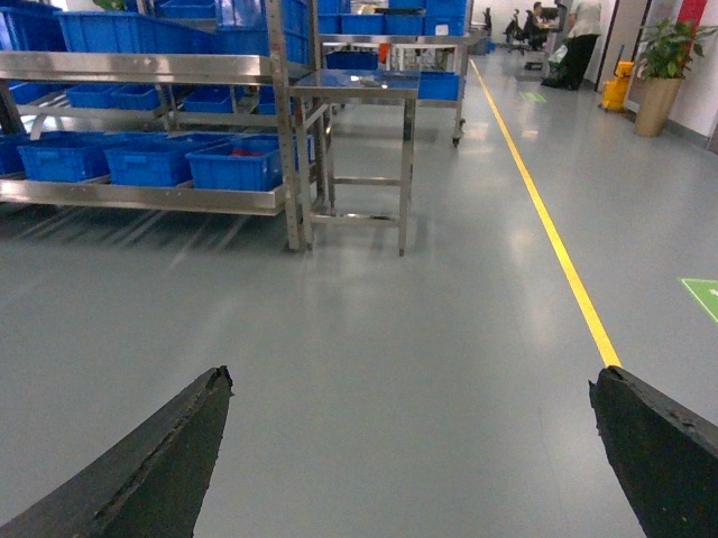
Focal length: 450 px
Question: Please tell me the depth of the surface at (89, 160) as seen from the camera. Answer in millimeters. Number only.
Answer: 2143

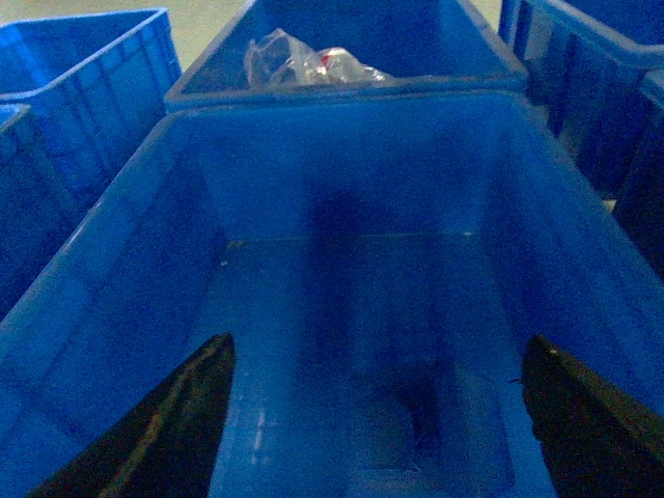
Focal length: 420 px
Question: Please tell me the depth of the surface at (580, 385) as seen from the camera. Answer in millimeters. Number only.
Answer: 79

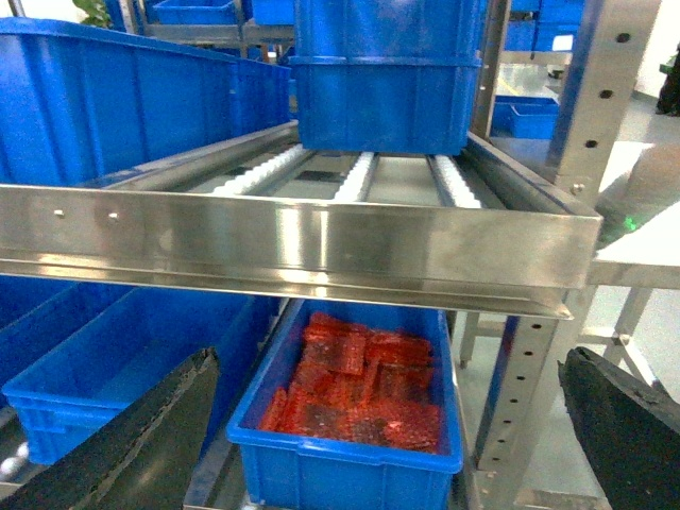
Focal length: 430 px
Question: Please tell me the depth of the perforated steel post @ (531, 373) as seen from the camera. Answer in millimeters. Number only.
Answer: 611

